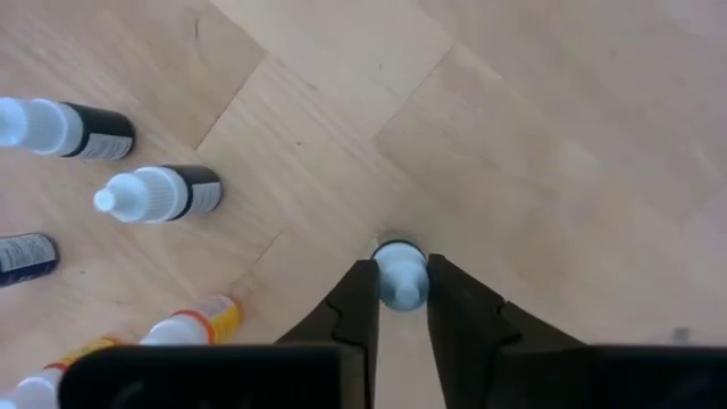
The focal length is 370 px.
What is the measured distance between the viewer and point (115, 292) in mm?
154

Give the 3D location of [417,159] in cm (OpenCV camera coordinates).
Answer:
(1.9, -1.7, 13.4)

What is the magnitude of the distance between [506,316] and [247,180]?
4.29 inches

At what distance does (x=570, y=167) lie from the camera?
12.6cm

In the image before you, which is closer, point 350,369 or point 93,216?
point 350,369

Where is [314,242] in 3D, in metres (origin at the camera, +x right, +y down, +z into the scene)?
(-0.020, 0.014, 0.141)

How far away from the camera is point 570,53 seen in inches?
4.90

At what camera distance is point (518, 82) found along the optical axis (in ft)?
0.418

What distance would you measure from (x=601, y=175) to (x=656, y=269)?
37 millimetres

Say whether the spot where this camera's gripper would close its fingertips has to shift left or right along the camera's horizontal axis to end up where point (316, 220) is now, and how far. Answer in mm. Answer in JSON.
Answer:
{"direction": "left", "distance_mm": 30}

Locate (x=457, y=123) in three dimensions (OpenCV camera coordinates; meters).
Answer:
(0.032, -0.030, 0.131)

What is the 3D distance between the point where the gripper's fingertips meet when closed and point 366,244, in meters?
0.031

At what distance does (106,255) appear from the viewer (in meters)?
0.153

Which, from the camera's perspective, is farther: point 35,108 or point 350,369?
point 35,108

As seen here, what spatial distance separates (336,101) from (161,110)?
72 mm

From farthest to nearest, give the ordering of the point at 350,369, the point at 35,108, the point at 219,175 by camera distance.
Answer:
the point at 219,175, the point at 35,108, the point at 350,369

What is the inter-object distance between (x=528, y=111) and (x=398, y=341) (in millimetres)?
96

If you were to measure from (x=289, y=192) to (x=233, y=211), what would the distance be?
0.024 m

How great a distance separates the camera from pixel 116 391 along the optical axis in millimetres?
35

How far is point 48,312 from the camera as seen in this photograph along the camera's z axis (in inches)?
6.24

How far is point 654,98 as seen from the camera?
0.399 feet

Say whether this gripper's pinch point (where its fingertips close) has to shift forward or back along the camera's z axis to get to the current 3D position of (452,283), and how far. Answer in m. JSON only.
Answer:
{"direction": "back", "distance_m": 0.025}

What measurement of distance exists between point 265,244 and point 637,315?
13.7 cm

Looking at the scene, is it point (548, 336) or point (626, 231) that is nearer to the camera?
point (548, 336)

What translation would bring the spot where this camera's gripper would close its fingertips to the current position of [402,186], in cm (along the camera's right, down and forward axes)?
(0.3, -2.6, 2.6)

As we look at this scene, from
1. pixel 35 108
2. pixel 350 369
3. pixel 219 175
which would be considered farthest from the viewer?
pixel 219 175

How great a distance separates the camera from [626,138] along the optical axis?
12.3 cm
